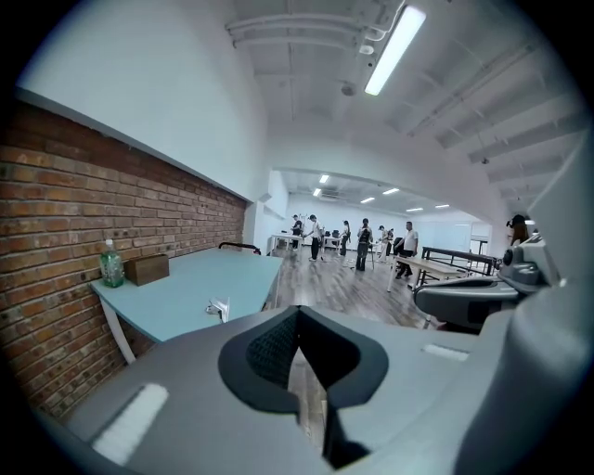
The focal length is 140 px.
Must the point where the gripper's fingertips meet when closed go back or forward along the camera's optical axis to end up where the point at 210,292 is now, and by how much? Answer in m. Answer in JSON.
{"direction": "forward", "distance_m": 0.427}

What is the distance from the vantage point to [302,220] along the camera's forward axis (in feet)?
16.868

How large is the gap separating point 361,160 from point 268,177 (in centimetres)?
171.2

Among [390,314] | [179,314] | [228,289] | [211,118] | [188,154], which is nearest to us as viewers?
[179,314]

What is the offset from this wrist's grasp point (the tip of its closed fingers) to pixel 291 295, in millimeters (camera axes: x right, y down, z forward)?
(-76, 856, 1991)

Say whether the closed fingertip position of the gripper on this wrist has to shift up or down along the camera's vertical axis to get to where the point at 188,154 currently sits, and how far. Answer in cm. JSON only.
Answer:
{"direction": "up", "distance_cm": 60.9}

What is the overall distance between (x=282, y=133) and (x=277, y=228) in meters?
3.389

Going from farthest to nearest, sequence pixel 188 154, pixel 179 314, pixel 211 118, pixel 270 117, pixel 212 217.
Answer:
pixel 270 117 > pixel 212 217 > pixel 211 118 > pixel 188 154 > pixel 179 314

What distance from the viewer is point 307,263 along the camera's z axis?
4.155 metres

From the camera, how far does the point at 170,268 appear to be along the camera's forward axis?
662mm

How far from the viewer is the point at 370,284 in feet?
9.208

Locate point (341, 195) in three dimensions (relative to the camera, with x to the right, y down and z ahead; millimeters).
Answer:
(1642, -1564, 4859)

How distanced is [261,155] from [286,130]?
2.324ft

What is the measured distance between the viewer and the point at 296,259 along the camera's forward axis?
14.782ft

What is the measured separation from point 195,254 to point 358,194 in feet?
17.165

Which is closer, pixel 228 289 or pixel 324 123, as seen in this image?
pixel 228 289

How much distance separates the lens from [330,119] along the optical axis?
2.136 meters

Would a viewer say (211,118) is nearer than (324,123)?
Yes

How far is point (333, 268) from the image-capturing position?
12.606 feet

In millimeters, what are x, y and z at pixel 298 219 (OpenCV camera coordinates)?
(79, -682, 5093)

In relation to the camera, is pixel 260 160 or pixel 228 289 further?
pixel 260 160

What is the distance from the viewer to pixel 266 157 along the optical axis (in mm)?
2242

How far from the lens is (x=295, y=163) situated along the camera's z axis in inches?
88.66

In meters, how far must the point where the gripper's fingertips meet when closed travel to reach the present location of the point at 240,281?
0.707

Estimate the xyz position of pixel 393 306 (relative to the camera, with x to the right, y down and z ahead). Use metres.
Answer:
(1.574, 1.111, 1.847)

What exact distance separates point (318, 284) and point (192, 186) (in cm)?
251.0

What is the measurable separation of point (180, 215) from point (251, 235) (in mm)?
1407
